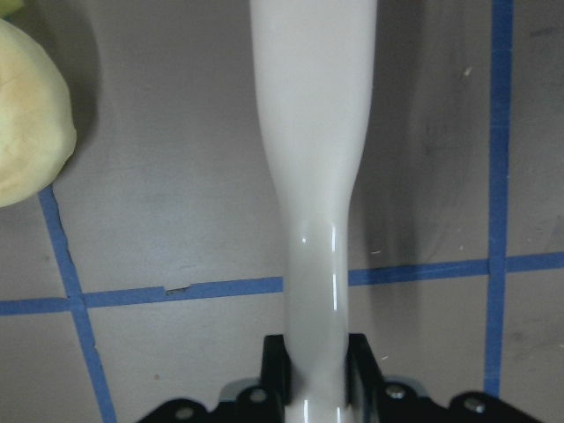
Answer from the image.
Operator: What is the distance between the camera and the point at <474, 359>? [centimetres]
Robot: 24.6 centimeters
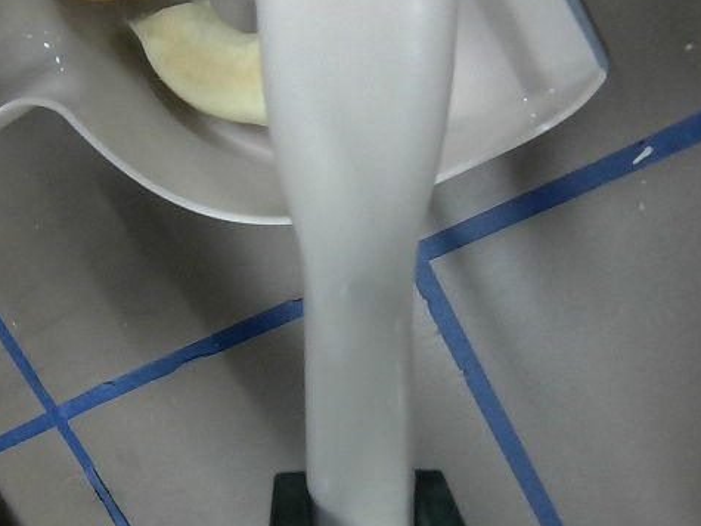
Operator: What is the distance between the camera and the point at <594, 50>? [centimetres]
Robot: 25.9 centimeters
